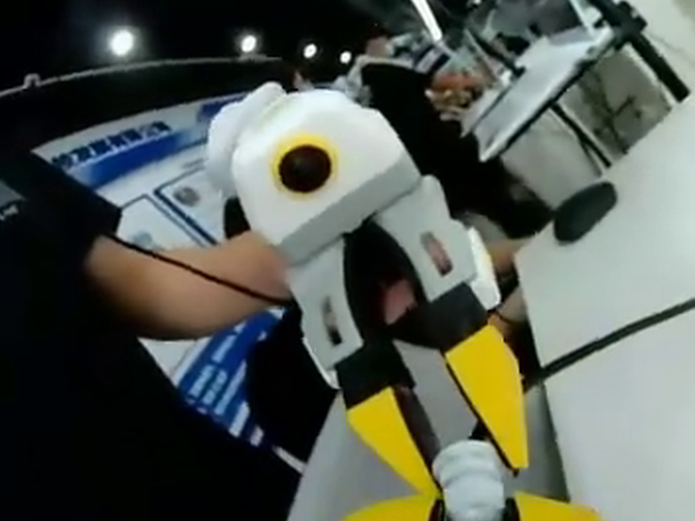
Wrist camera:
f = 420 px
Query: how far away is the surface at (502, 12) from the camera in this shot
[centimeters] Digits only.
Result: 420.0
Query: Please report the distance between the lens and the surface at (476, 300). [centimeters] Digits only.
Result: 15.3
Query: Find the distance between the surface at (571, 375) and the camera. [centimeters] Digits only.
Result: 30.8
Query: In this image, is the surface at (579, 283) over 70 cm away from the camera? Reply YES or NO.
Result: NO
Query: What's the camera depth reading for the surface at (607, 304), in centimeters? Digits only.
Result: 32.8
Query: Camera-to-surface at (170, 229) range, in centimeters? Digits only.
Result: 173.4
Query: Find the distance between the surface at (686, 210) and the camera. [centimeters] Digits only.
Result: 30.0
